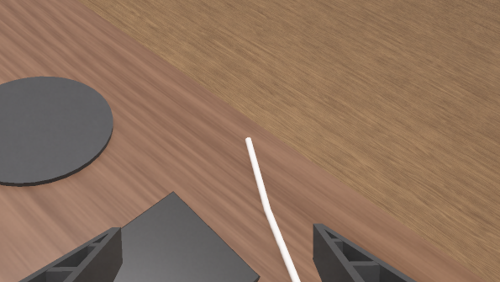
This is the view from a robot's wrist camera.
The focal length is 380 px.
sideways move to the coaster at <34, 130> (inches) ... left 5.2
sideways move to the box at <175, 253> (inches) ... left 0.9
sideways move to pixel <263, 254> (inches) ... right 1.0
